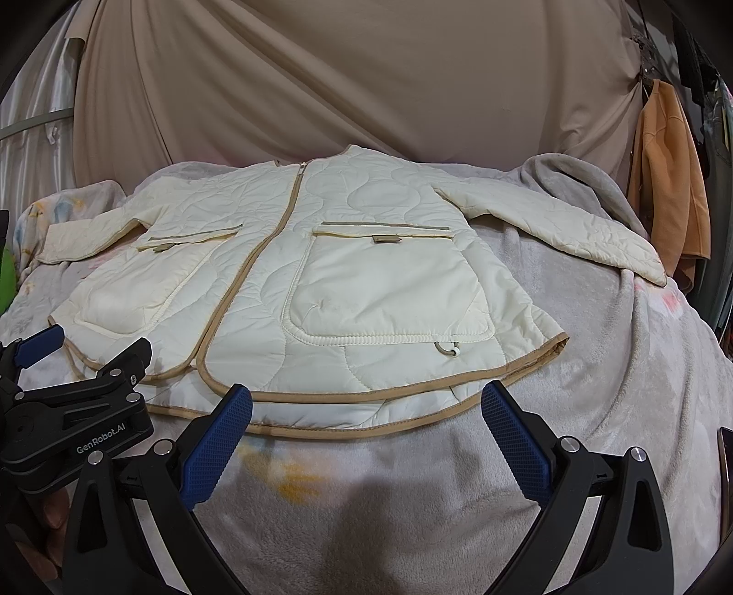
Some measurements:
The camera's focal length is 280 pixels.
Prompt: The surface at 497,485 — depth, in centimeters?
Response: ~12.6 cm

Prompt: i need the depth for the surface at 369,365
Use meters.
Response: ~0.170 m

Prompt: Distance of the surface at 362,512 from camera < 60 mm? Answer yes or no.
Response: no

